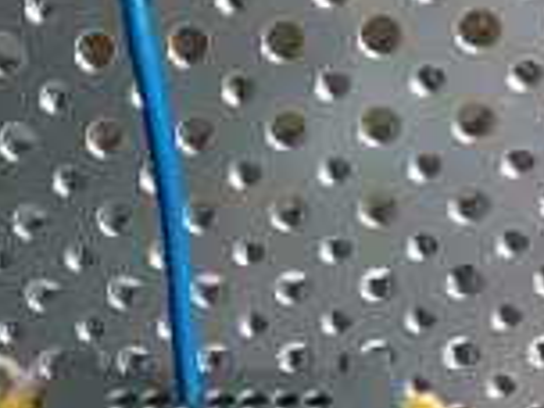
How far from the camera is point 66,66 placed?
23.1cm

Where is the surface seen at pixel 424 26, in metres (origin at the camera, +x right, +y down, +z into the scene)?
(0.031, -0.036, 0.228)

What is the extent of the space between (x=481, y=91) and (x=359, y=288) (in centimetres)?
5.4

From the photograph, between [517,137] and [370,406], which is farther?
[517,137]

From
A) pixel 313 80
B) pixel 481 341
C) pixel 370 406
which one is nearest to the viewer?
pixel 370 406

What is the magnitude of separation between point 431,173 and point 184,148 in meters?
0.055

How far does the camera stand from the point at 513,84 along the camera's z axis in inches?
9.23

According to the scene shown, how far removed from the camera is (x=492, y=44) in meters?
0.230

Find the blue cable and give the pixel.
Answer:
(155, 112)

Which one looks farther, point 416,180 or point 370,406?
point 416,180

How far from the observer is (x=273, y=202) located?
0.806 ft

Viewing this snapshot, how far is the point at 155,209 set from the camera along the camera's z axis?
246 millimetres

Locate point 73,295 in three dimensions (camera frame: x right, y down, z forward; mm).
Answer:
(-48, 22, 256)

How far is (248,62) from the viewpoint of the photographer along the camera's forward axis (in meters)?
0.231

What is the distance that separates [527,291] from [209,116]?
0.086m

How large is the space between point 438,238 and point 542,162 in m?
0.028

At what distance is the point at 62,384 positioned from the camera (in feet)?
0.432

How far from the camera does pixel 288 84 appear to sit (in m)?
0.233
